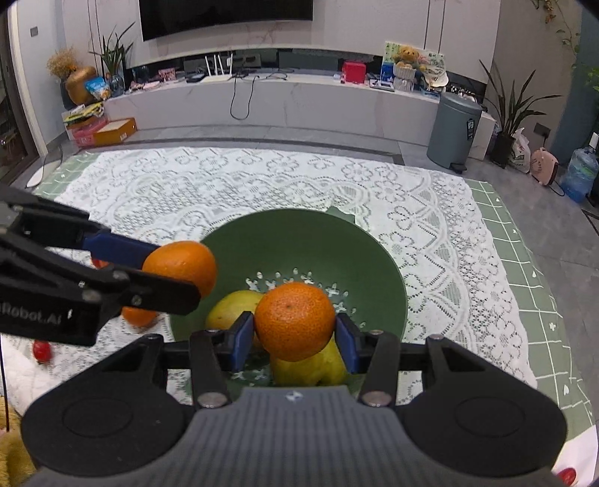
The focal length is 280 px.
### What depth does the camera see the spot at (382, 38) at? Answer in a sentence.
I'd say 1.319 m.

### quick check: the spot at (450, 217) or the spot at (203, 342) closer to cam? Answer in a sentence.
It looks like the spot at (203, 342) is nearer.

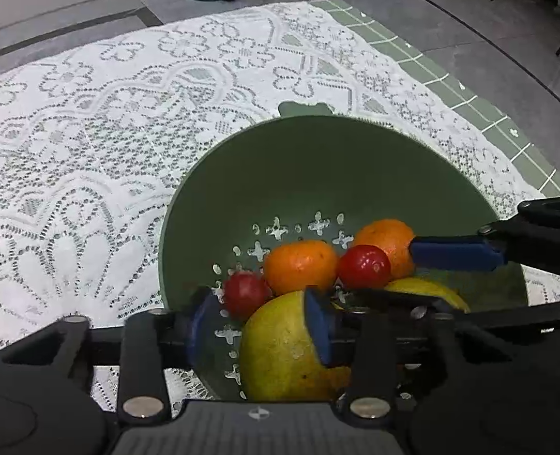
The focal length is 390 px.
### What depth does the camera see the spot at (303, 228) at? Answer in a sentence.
I'd say 0.280 m.

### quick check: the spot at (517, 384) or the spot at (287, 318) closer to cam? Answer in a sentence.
It looks like the spot at (517, 384) is nearer.

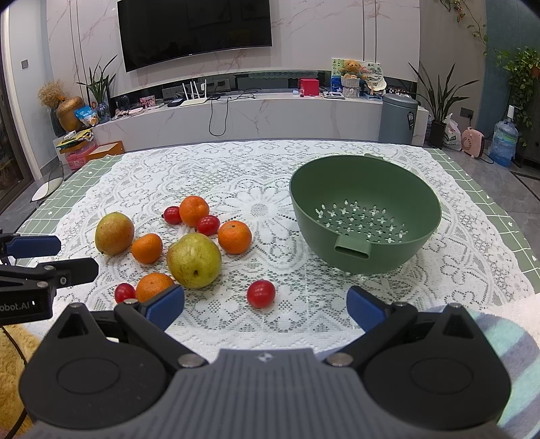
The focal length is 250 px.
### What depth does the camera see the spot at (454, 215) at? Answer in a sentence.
I'd say 0.367 m.

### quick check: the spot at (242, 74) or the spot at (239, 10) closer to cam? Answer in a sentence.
It looks like the spot at (239, 10) is nearer.

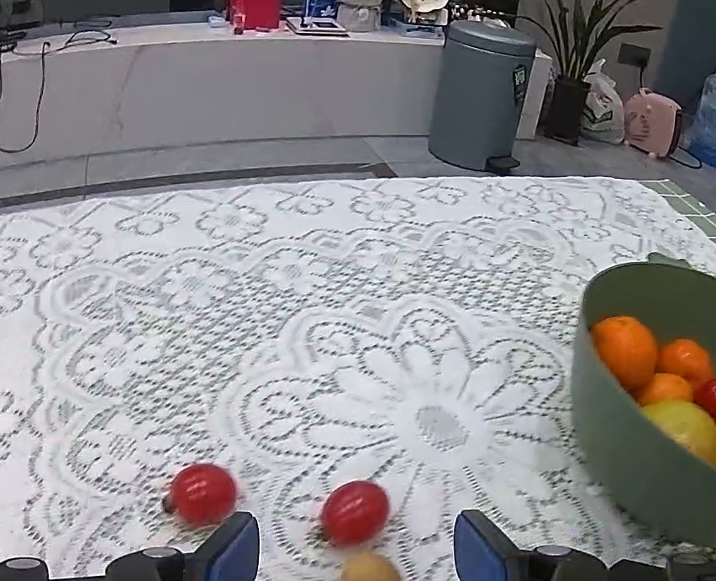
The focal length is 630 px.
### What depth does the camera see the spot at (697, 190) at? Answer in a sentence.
I'd say 2.010 m.

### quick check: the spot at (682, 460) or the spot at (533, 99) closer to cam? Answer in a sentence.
It looks like the spot at (682, 460) is nearer.

